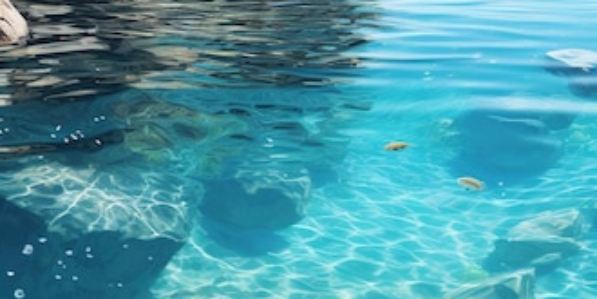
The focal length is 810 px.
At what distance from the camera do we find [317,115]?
27.2 ft

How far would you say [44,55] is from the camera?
29.1 feet

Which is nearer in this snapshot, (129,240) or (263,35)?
(129,240)

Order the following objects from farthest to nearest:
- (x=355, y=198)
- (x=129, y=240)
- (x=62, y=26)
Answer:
(x=62, y=26)
(x=355, y=198)
(x=129, y=240)

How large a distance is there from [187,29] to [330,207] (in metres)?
3.11

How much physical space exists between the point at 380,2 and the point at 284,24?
2.48 metres

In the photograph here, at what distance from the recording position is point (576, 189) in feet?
28.4

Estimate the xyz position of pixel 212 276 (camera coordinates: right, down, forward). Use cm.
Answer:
(-78, 117, 750)

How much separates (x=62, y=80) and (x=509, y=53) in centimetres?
483

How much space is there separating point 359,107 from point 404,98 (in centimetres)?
49

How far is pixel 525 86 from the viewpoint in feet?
27.3

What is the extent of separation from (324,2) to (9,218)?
21.8ft

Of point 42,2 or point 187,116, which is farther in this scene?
point 42,2

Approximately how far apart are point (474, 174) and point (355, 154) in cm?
136

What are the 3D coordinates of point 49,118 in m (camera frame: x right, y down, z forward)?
(-2.28, -0.28, 7.71)

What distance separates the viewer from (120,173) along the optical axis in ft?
25.9

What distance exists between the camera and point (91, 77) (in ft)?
27.2

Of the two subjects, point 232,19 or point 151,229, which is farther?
point 232,19

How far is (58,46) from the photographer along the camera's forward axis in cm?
929

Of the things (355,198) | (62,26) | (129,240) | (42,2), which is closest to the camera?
(129,240)

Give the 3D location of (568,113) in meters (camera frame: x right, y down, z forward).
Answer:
(2.79, -0.38, 8.11)

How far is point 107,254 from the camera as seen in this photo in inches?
281

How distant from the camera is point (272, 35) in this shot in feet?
32.4
